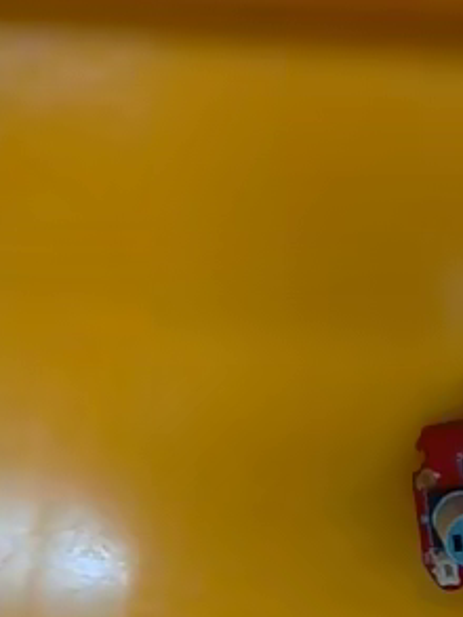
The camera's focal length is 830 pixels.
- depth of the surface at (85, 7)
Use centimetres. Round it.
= 19
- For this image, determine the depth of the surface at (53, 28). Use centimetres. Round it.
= 19
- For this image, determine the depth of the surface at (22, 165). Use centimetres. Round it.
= 20
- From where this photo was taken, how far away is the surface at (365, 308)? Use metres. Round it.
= 0.22
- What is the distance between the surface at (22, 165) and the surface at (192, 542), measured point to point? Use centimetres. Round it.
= 12
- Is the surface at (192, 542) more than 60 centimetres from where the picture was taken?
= No.
